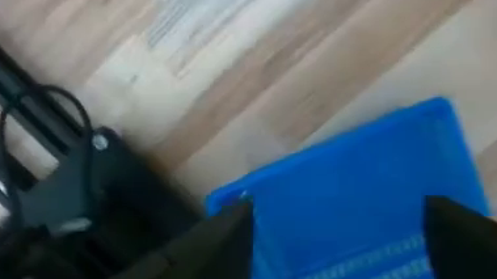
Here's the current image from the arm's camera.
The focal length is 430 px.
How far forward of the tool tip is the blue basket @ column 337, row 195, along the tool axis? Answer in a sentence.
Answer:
The approach-axis offset between the TCP and the blue basket @ column 337, row 195 is 18.1 cm.
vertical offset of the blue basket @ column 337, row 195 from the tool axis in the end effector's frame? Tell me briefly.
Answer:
Shift 8.7 cm down.
